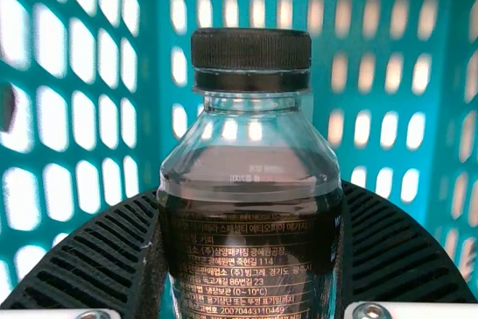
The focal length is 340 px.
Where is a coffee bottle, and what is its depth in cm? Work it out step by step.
Position in the image: (252, 251)
Opposite edges: (161, 218), (341, 218)
Size in the image = 341 - 161 = 180 px
True size ~ 5.7 cm
Distance from the camera = focal length * true size / size in the image = 340 * 5.7 / 180 = 10.8 cm
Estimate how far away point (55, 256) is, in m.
0.091
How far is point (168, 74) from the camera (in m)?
0.236
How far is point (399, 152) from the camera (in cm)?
24.0
